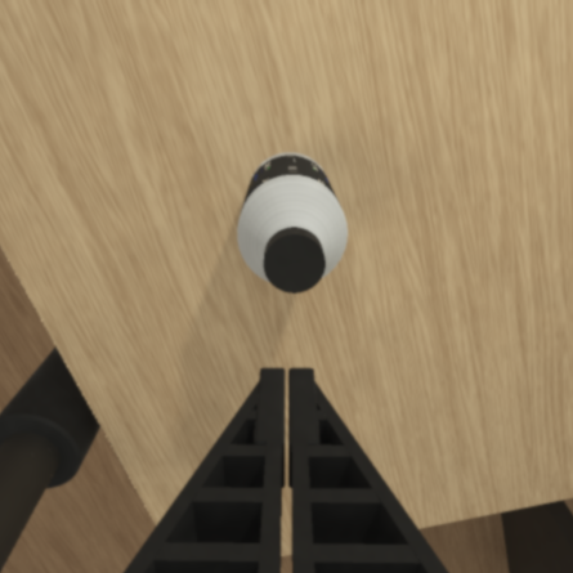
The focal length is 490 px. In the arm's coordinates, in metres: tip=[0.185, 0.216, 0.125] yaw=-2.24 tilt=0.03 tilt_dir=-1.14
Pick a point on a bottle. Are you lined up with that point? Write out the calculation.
Bottle: at (291, 223)
Spot straight below the gripper: (284, 254)
Offset right in the picture ≈ 0.004 m
Offset up in the picture ≈ 0.010 m
Picture right, in the arm's axes = (cos(yaw), sin(yaw)) = (cos(-2.24), sin(-2.24)) = (-0.620, -0.784)
Picture up, in the arm's axes = (-sin(yaw), cos(yaw)) = (0.784, -0.620)
Move = offset right × picture right + offset up × picture up = 0.004 × (-0.620, -0.784) + 0.010 × (0.784, -0.620) = (0.005, -0.009) m
New position = tip + move = (0.185, 0.216) + (0.005, -0.009) = (0.190, 0.207) m
Length of the move = √(0.005² + (-0.009)²) = 0.010 m
Lined up (within 0.02 m)? 0.010 < 0.02, so yes
